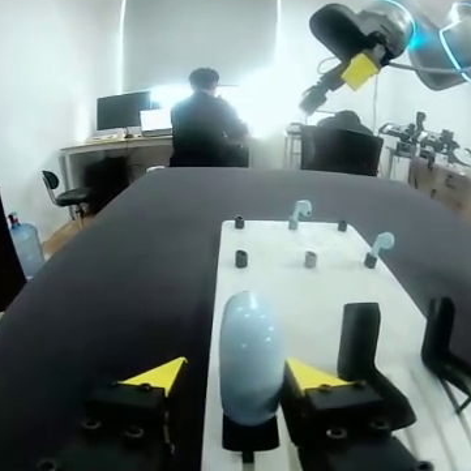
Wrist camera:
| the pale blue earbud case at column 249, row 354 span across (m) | 0.02 |
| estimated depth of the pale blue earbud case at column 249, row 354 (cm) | 9 |
